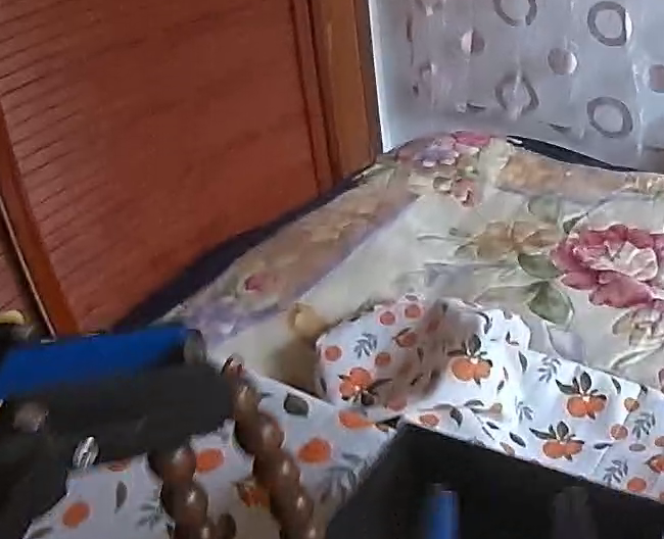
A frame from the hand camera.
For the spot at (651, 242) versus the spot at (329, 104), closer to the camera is the spot at (651, 242).
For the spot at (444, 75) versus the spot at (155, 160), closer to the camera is the spot at (155, 160).
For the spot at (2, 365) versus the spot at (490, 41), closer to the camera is the spot at (2, 365).
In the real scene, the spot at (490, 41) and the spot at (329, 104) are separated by 0.907 metres, point to point.
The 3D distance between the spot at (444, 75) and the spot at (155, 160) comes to 1.409 metres.
